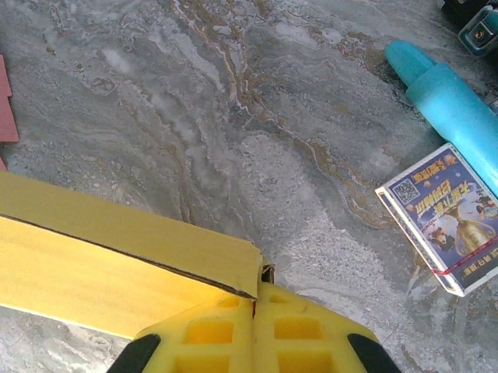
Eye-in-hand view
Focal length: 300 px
Question: If someone crossed the teal tube over to the gripper's opposite side, would it move right or left as seen by the camera?
Answer: left

Question: If the next step is backing off from the teal tube, which way, right or left in the camera image, should the gripper head?
Answer: left

